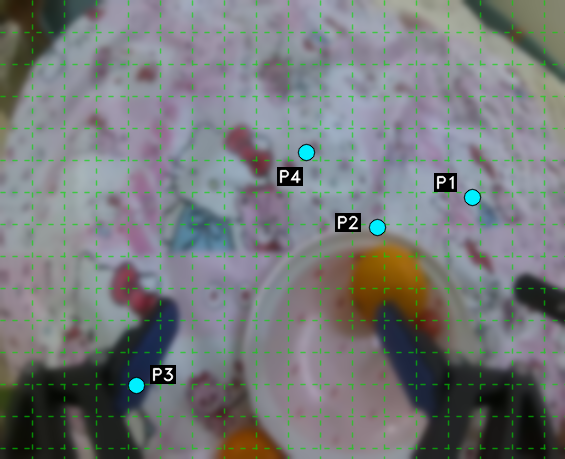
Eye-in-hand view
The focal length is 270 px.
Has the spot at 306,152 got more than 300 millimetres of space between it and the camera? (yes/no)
no
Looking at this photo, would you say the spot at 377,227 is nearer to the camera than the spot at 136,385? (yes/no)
no
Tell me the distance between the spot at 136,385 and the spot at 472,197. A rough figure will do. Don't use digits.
three hundred fifty-four millimetres
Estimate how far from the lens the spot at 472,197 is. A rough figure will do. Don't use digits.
two hundred sixty-seven millimetres
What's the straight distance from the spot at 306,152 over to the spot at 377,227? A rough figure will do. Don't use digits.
ninety-three millimetres
